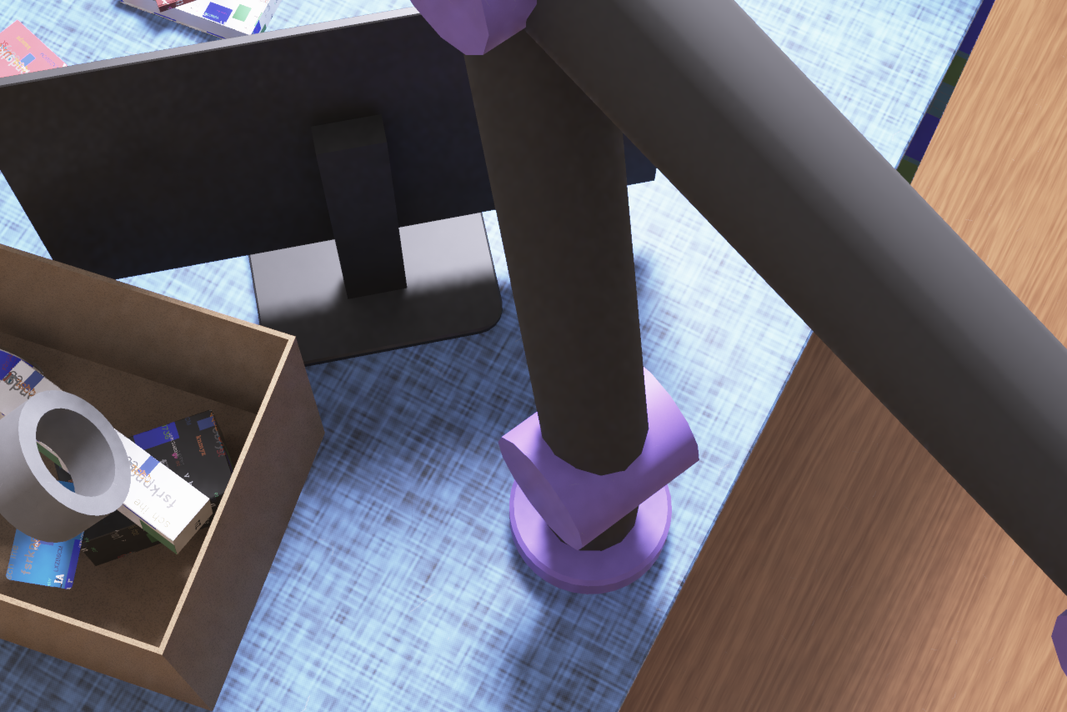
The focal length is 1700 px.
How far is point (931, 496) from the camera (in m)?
2.343
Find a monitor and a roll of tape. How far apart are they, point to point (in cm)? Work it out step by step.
Monitor: at (277, 176), depth ≈ 136.7 cm
Roll of tape: at (80, 454), depth ≈ 134.8 cm
Gap across the image ≈ 27.1 cm
Depth gap = 136.7 - 134.8 = 1.9 cm
Straight-line distance = √(gap across the image² + depth gap²) = √(27.1² + 1.9²) = 27.2 cm
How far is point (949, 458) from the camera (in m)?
0.812
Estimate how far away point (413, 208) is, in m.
1.468
